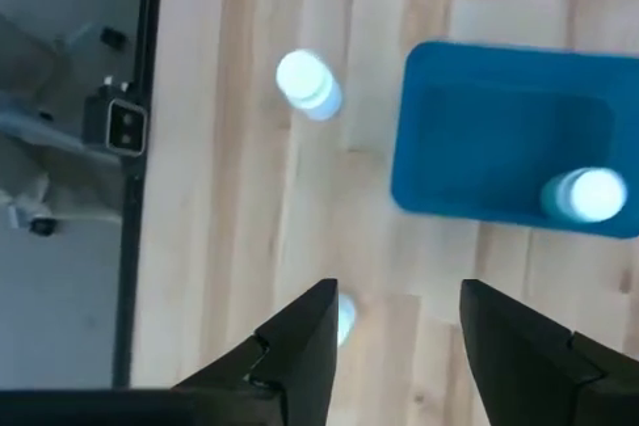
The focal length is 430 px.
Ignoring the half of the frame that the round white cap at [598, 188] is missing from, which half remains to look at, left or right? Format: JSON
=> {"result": "right"}
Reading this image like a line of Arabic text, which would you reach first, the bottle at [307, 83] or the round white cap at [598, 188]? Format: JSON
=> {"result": "the round white cap"}
